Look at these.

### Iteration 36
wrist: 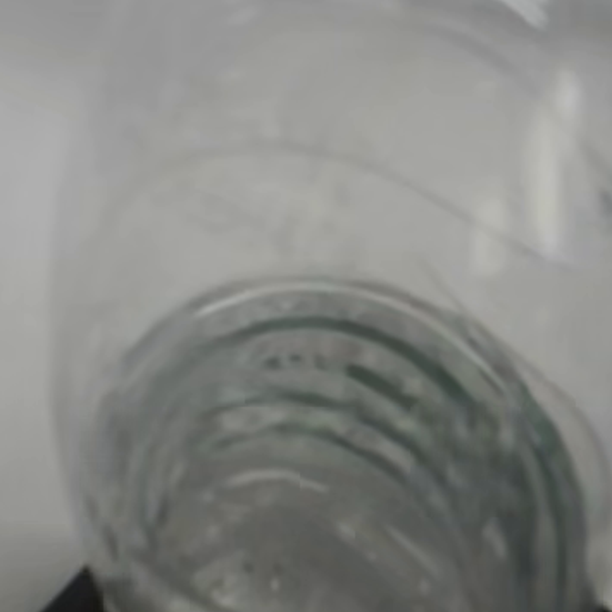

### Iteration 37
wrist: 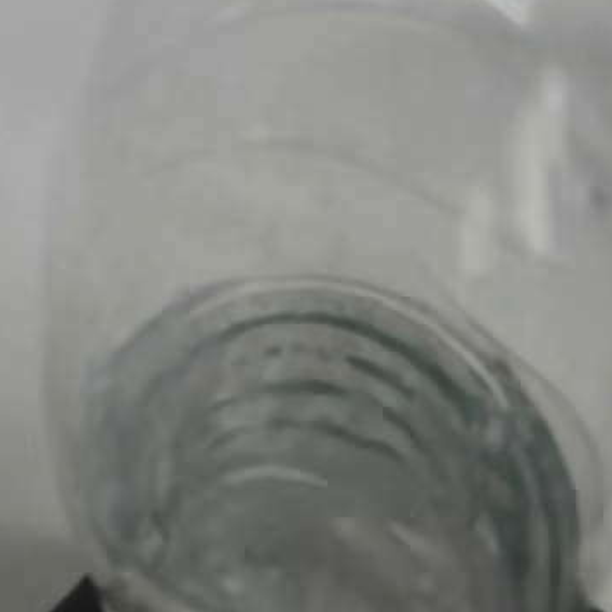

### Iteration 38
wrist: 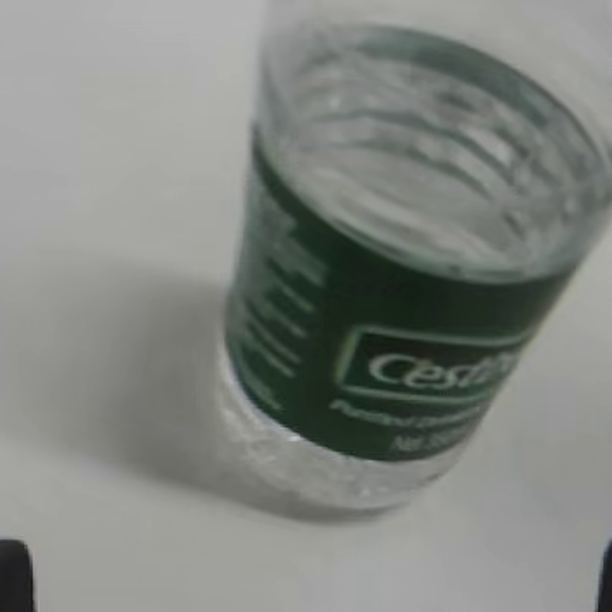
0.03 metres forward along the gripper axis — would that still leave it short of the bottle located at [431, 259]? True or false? False.
